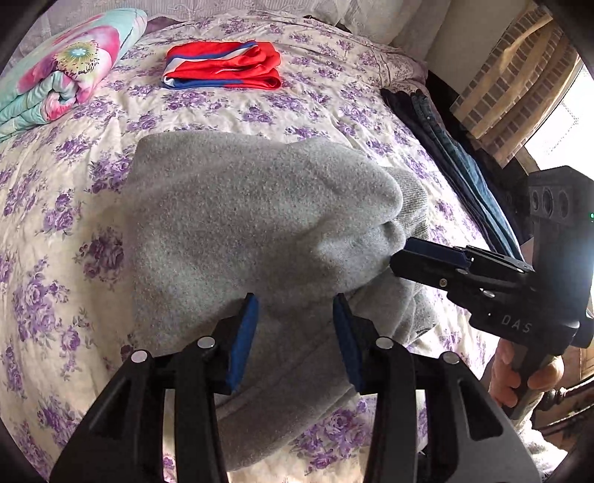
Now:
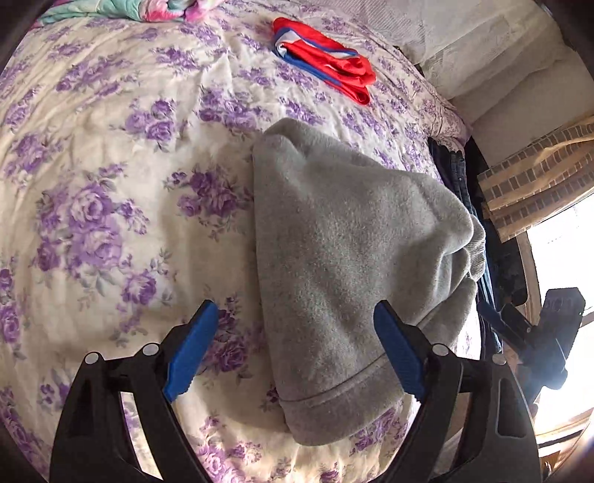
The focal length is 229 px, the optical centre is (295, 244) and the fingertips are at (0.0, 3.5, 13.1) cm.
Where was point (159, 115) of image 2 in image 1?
[61, 208]
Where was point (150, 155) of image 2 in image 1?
[60, 243]
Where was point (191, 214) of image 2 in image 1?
[94, 276]
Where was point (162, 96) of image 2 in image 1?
[61, 190]
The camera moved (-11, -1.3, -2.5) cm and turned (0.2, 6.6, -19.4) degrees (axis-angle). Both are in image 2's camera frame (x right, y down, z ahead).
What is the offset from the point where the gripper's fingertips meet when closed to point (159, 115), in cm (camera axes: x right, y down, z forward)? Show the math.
In image 1: (61, 208)
Lens distortion: too large to triangulate
Estimated depth ~ 12.7 cm
Right of the camera ~ -10.0 cm
Down from the camera ~ -9.5 cm
Offset = (right, down, depth) - fingertips = (-10.0, -9.5, 12.7) - (0.0, 3.5, 13.1) = (-10.0, -13.0, -0.4) cm
If I closed now, would that point be between the fingertips? no
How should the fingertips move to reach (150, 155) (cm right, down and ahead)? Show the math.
In image 1: (60, 243)
Lens distortion: too large to triangulate
Estimated depth ~ 11.9 cm
Right of the camera ~ -9.4 cm
Down from the camera ~ -5.8 cm
Offset = (right, down, depth) - fingertips = (-9.4, -5.8, 11.9) - (0.0, 3.5, 13.1) = (-9.4, -9.3, -1.2) cm
If I closed now, would that point be between the fingertips? no
